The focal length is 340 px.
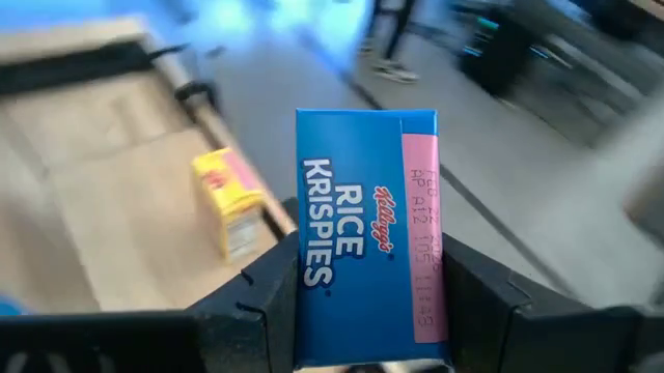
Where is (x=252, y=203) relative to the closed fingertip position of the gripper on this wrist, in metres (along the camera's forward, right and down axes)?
(0.214, -0.091, -0.003)

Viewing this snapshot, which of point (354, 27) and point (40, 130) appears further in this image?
point (354, 27)

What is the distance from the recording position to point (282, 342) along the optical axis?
2.91 inches

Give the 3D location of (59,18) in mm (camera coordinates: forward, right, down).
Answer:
(700, -583, -357)

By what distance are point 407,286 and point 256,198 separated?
258mm

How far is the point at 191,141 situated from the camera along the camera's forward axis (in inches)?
19.61

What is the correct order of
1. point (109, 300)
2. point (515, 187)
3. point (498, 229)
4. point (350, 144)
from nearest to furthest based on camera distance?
point (350, 144) → point (109, 300) → point (498, 229) → point (515, 187)

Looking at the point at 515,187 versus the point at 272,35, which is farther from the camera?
the point at 272,35

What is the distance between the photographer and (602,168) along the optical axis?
7.830ft

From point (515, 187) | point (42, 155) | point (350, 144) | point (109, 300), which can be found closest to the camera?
point (350, 144)

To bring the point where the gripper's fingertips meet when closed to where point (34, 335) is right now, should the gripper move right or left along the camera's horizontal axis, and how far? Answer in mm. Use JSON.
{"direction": "left", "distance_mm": 43}

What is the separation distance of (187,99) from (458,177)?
1675 mm

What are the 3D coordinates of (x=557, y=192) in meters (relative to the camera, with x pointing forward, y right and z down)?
(2.105, 1.393, 0.029)

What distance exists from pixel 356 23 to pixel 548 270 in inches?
86.72

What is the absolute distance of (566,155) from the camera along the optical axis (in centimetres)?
235.9

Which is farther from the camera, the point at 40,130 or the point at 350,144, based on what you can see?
the point at 40,130

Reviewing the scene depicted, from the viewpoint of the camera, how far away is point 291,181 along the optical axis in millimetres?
1641

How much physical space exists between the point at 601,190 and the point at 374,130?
277.2 cm

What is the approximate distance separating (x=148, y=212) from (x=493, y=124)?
2.389 m

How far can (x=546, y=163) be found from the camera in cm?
224.7

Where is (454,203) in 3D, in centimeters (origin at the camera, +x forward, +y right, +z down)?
(182.4, 64.1, 8.7)

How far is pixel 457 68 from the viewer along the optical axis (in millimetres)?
2665

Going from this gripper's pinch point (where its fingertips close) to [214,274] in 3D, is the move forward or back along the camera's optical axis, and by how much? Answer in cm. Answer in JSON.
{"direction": "forward", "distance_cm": 28.7}

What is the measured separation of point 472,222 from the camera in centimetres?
177.9

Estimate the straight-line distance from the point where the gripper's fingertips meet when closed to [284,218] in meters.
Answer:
0.394

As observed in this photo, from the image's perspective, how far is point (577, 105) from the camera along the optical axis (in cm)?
276.8

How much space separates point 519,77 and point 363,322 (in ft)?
9.275
